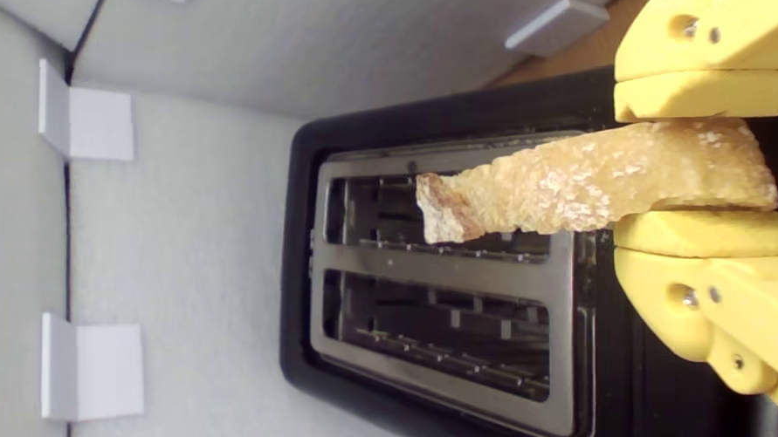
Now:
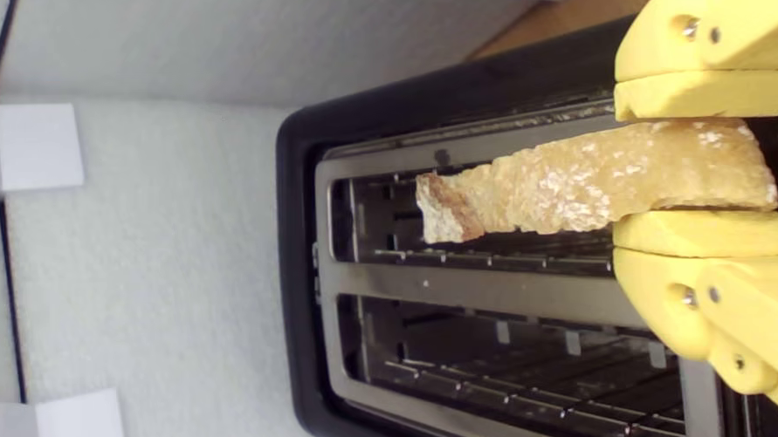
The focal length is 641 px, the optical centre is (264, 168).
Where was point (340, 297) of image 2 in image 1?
[326, 272]
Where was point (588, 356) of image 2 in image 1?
[515, 339]
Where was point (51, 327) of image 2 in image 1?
[94, 269]
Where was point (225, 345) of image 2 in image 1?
[230, 306]
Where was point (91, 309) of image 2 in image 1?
[126, 260]
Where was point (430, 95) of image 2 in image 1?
[410, 118]
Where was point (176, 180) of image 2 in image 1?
[207, 167]
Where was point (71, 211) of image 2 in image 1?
[119, 180]
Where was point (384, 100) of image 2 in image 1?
[378, 119]
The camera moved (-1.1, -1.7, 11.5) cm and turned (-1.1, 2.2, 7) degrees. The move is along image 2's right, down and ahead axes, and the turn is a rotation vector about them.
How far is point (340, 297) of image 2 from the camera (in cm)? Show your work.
Match in image 1: (326, 272)
Lens distortion: small
Corrected for the turn = (326, 272) rotated by (1.1, -2.2, -7) degrees = (313, 252)
Shift in y = 252 - 297 = -45 px
Pixels from centre = 252 - 168 = 84 px
Depth = (focal length * move down - pixels from centre * move ahead) / shift = (641 * (-1.7) - 84 * 11.5) / (-45) = (-1089.7 - 966) / (-45) = -2055.7 / (-45) = 45.7 cm
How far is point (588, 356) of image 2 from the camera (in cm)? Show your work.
Match in image 1: (515, 339)
Lens distortion: small
Corrected for the turn = (515, 339) rotated by (1.1, -2.2, -7) degrees = (504, 294)
Shift in x = 504 - 588 = -84 px
Pixels from centre = 504 - 264 = 240 px
Depth = (focal length * move right - pixels from centre * move ahead) / shift = (641 * (-1.1) - 240 * 11.5) / (-84) = (-705.1 - 2760) / (-84) = -3465.1 / (-84) = 41.3 cm
